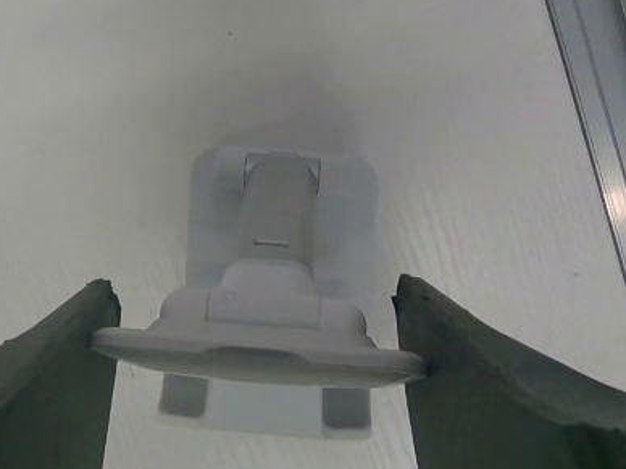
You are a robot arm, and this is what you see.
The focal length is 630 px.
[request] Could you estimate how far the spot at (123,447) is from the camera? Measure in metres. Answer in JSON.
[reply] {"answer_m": 0.260}
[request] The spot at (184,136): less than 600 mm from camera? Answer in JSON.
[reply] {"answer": true}
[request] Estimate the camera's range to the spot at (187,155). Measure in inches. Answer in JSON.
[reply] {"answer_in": 9.7}
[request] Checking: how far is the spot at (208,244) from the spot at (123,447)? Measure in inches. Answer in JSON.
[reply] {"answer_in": 3.7}
